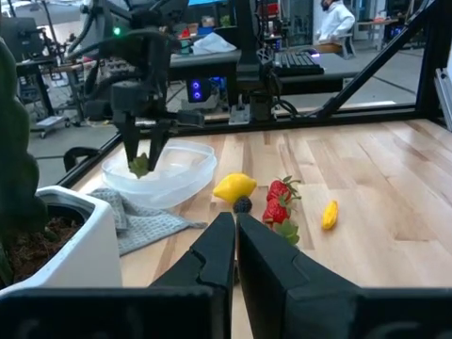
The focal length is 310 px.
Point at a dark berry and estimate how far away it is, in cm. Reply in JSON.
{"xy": [243, 205], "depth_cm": 41.4}
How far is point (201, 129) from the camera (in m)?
0.78
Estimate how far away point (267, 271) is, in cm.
6.8
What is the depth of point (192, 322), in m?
0.04
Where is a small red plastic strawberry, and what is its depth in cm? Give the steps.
Position in the image: (276, 213)
Edge pixels: (262, 215), (288, 207)
Size in pixels = √((288 − 262)² + (215 − 207)²) = 27 px
Actual size ≈ 3.4 cm
Depth = focal length × actual size / size in pixels = 310 × 3.4 / 27 = 39.0 cm
